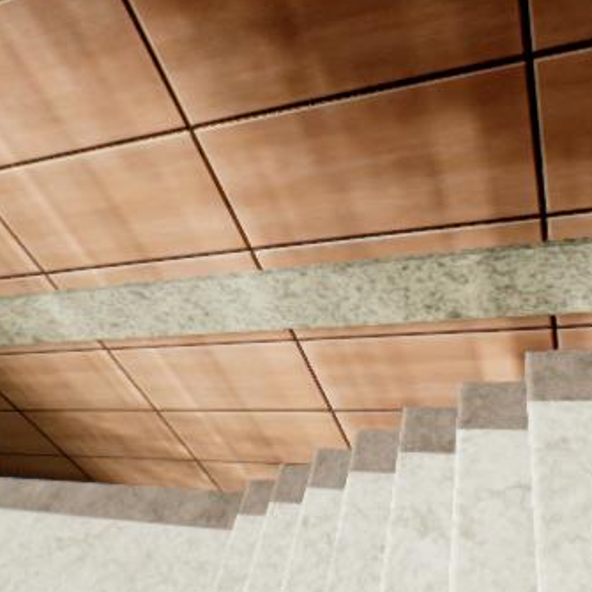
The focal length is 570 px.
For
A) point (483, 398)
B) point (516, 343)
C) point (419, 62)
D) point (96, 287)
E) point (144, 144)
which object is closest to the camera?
point (419, 62)

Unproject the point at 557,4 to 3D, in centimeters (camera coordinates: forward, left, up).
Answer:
(125, -61, 68)

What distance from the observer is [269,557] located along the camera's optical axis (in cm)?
284

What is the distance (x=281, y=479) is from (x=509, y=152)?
7.23 feet

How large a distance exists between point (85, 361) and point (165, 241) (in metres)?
1.09

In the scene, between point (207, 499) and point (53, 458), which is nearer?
point (207, 499)

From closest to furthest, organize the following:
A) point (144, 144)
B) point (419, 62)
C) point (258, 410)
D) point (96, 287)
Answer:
1. point (419, 62)
2. point (144, 144)
3. point (96, 287)
4. point (258, 410)

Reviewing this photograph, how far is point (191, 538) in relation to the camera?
3474 millimetres

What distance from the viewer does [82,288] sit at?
97.8 inches

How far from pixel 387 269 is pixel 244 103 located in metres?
0.73

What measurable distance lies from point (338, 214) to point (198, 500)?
2.47 m

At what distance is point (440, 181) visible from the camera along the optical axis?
1667mm

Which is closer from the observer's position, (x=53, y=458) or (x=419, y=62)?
(x=419, y=62)

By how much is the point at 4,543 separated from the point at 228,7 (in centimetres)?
387

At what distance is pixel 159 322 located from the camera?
2.48 metres

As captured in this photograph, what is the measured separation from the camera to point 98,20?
5.18ft

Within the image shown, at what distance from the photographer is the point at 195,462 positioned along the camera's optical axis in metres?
3.44

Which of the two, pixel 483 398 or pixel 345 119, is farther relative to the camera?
pixel 483 398

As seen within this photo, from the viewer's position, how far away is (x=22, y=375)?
10.5ft

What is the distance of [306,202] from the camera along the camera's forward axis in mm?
1854

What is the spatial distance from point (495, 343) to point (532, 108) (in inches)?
37.5

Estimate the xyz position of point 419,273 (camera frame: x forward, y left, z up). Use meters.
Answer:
(1.91, -0.43, 0.08)

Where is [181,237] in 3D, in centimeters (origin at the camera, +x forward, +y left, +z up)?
(212, 42, 22)
